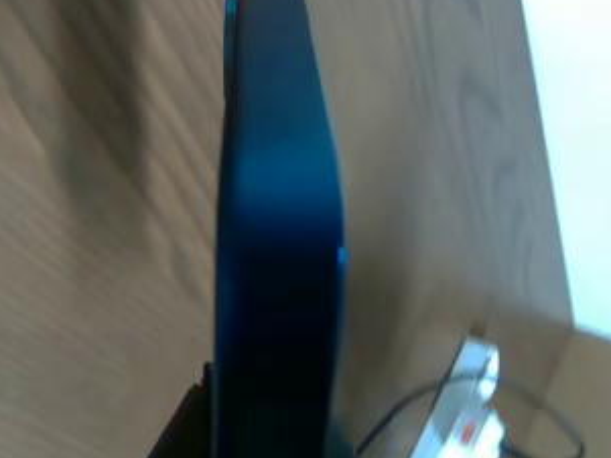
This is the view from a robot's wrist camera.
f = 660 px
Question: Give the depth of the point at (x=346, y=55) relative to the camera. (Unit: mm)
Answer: 358

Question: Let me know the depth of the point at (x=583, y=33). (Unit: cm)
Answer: 53.2

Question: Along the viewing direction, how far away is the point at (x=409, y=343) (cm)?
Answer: 54.2

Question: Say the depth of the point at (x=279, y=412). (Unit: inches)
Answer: 2.4

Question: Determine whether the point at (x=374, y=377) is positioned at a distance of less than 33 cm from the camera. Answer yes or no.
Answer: no

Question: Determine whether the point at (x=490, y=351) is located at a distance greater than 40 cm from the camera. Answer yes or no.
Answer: yes

